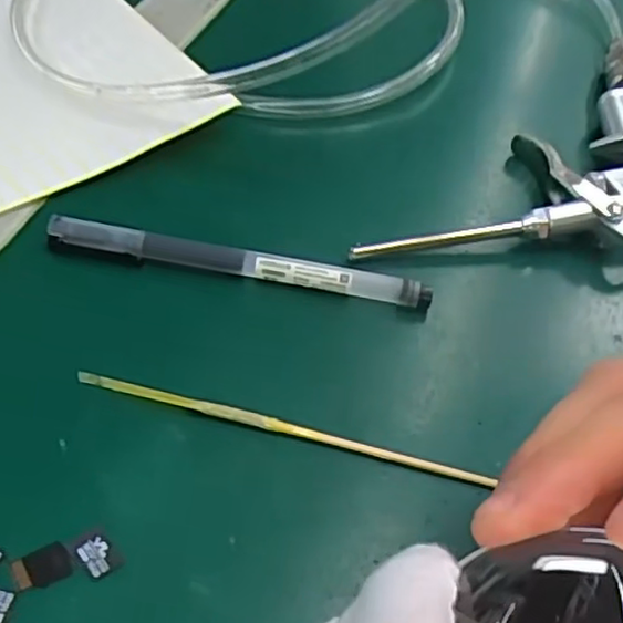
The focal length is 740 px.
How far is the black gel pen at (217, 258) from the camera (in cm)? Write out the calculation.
Opposite edges: (47, 229), (432, 299)
Real size across the view ≈ 14.8 cm
Size in pixels = √((432 − 47)² + (299 − 229)²) = 391 px
Distance = focal length × real size ÷ size in pixels = 740 × 14.8 ÷ 391 = 28.0 cm
